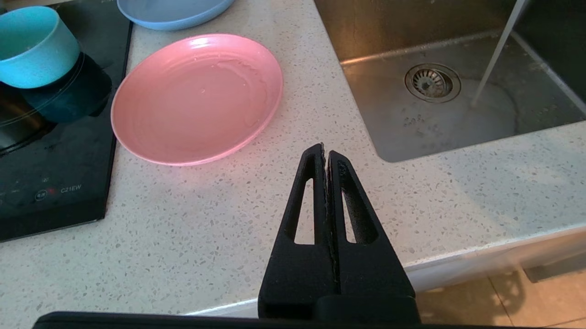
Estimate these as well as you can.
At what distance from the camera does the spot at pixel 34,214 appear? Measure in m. approx. 0.309 metres
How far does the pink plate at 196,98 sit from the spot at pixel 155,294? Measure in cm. approx. 22.5 centimetres
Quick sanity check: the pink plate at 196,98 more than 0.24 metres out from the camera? yes
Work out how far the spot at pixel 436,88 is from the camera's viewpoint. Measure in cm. approx. 61.9 centimetres
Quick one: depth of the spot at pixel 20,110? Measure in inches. approx. 14.6 inches
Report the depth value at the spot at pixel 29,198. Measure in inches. approx. 12.6 inches
